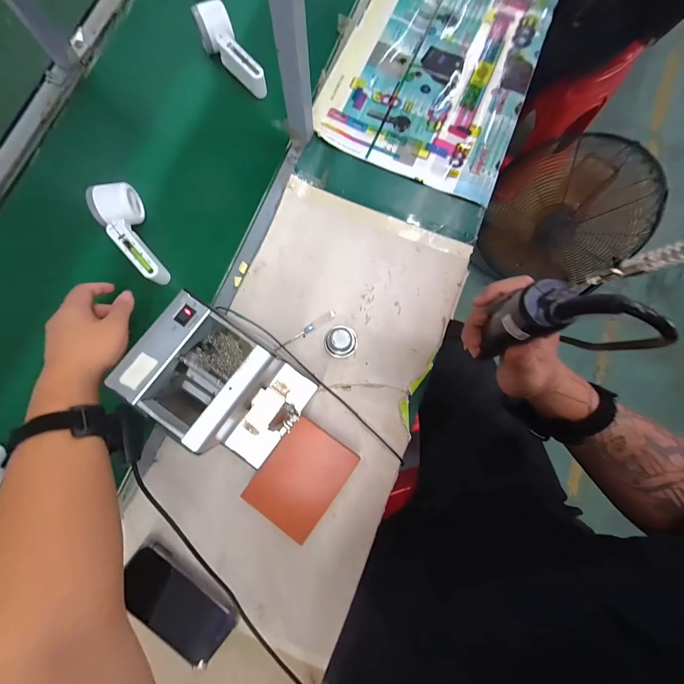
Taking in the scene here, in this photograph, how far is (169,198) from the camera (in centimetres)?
54.4

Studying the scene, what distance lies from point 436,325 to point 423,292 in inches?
2.29

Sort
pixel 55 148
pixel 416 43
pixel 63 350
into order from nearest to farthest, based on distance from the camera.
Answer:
pixel 63 350 → pixel 55 148 → pixel 416 43

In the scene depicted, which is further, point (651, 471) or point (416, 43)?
point (416, 43)

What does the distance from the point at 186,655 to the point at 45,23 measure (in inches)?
38.84

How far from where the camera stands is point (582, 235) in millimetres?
982

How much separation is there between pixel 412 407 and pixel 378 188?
0.38m

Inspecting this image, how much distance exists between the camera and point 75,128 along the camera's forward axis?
0.53m

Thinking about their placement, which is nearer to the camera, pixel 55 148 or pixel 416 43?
pixel 55 148

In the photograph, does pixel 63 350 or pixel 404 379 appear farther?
pixel 404 379

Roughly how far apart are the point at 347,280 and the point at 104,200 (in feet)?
1.24

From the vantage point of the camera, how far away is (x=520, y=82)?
552 millimetres

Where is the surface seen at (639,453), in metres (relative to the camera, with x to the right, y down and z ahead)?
(0.296, 0.111, 0.297)

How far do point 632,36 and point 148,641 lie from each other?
5.034 ft

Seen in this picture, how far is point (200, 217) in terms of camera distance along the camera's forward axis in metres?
0.56

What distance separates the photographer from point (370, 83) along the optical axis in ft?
1.81

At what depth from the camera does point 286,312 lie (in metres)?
0.48

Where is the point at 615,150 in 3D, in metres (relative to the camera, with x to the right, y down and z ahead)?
(0.807, -0.565, 0.881)

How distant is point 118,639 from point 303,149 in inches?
24.83

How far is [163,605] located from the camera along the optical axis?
0.41m

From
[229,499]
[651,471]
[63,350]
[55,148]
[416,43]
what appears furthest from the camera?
[416,43]

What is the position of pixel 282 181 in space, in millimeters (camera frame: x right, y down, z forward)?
(-101, -274, 510)

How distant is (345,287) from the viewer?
484 millimetres
